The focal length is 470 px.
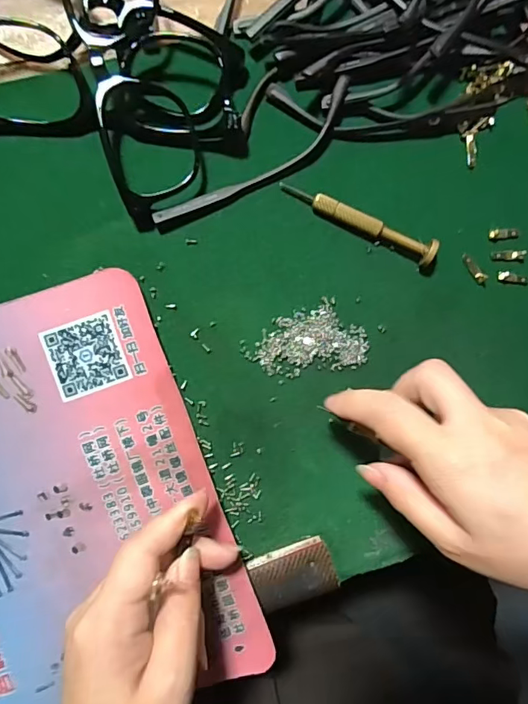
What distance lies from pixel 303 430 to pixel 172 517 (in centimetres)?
9.1

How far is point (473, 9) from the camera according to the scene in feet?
0.855

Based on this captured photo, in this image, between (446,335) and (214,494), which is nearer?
(214,494)

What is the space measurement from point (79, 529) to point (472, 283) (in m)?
0.264

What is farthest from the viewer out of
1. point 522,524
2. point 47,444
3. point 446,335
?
point 446,335

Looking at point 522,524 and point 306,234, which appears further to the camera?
point 306,234

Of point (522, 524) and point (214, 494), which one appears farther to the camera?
point (214, 494)

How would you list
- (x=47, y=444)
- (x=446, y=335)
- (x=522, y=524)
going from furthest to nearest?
(x=446, y=335) → (x=47, y=444) → (x=522, y=524)

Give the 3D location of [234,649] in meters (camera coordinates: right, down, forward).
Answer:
(-0.017, 0.168, 0.250)

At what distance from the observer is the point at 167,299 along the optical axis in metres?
0.262

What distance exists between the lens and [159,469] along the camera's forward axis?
9.95 inches

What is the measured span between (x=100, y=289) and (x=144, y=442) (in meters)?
0.086

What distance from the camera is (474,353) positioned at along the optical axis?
279mm

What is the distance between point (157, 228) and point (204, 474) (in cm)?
13.7

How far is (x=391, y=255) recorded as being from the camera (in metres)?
0.276

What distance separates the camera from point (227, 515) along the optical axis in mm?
255

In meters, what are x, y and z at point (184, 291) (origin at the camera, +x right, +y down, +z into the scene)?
(-0.044, -0.033, 0.264)

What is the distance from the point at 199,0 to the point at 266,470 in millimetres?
264

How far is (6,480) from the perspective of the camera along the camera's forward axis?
0.245 m

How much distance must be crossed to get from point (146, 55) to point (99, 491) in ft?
0.777

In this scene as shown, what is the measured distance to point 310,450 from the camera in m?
0.265

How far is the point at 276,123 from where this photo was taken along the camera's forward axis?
0.902ft

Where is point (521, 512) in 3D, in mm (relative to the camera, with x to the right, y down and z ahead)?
(99, 62, 172)
